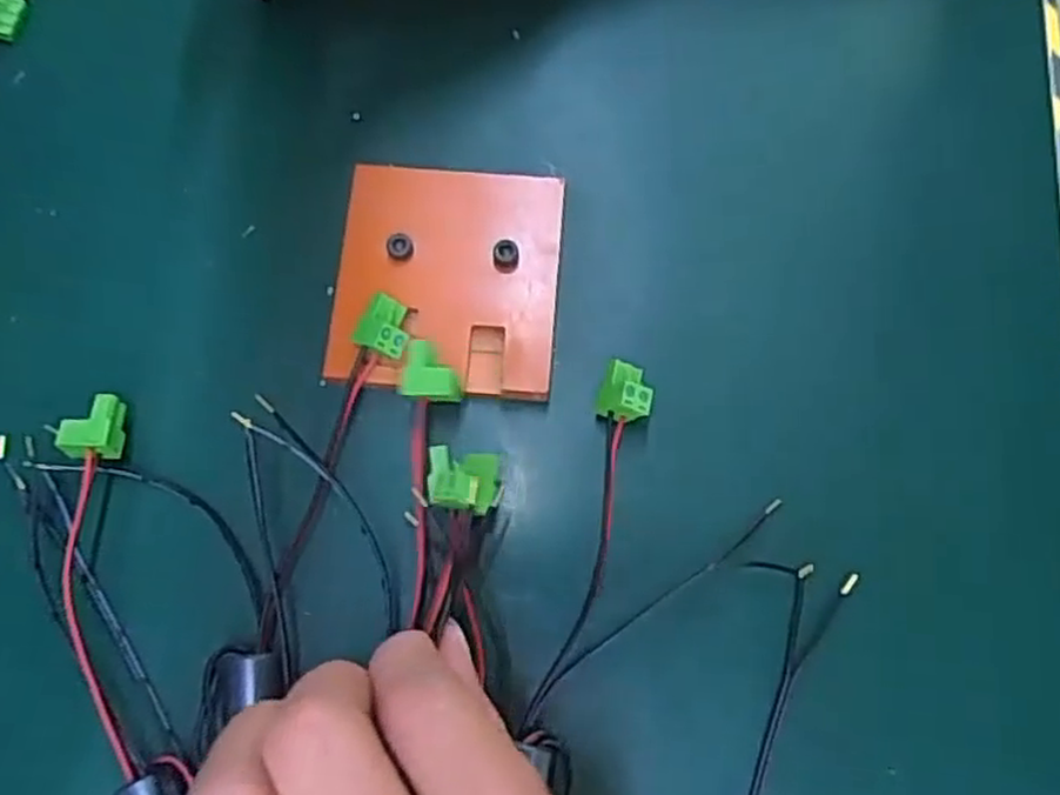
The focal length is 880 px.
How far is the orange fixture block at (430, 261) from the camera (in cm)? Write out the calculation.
Edge pixels: (337, 270), (557, 293)
Physical span ≈ 7.4 cm
Span in the image = √((557 - 337)² + (293 - 270)²) = 221 px
Depth = focal length × physical span / span in the image = 880 × 7.4 / 221 = 29.5 cm
